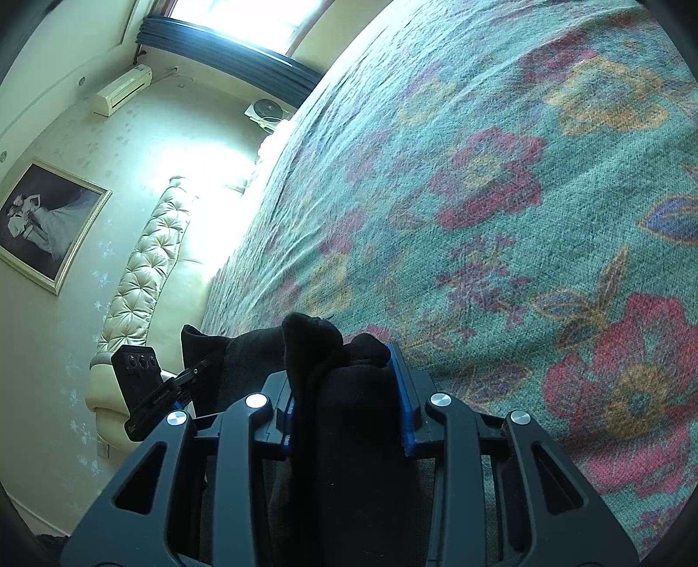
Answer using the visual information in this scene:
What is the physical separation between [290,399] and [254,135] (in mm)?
2804

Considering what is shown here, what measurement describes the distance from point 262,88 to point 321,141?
2.734 m

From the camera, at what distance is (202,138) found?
192.6cm

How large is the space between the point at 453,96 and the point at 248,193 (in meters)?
1.474

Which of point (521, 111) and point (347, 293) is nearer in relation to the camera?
point (521, 111)

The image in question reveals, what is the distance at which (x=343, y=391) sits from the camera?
0.092 meters

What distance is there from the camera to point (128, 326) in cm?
102.1

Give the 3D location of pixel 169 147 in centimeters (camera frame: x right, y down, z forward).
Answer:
(-155.9, -117.6, 171.7)

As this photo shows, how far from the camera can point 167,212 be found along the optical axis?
1.382 meters

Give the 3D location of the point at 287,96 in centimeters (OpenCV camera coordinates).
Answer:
(-68.9, -207.4, 239.9)

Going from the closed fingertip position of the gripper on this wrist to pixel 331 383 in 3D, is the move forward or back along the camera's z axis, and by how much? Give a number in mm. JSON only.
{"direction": "back", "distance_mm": 33}

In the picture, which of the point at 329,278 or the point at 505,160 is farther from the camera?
the point at 329,278

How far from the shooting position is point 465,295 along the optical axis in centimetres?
12.2

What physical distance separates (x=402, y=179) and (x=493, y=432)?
188 mm

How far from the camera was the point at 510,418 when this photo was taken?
0.206ft

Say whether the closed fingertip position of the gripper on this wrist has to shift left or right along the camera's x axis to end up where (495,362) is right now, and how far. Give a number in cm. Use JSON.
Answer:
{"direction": "right", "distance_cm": 6.0}

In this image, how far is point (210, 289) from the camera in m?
1.305

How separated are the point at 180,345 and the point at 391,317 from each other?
1317 mm

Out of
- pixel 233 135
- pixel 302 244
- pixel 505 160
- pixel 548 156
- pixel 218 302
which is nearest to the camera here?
pixel 548 156

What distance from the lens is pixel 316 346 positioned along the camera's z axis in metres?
0.106

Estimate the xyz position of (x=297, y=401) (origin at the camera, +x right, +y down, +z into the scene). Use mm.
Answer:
(-19, 43, 89)

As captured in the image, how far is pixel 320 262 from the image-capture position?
27.5 centimetres

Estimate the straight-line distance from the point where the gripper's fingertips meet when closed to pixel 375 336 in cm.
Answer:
4.3

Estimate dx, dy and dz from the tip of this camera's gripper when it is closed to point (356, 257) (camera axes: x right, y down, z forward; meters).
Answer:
(0.005, -0.057, 0.090)

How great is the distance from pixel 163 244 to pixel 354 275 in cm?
155.3

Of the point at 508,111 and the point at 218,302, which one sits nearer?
the point at 508,111

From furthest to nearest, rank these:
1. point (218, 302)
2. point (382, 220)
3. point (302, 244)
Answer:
point (218, 302) → point (302, 244) → point (382, 220)
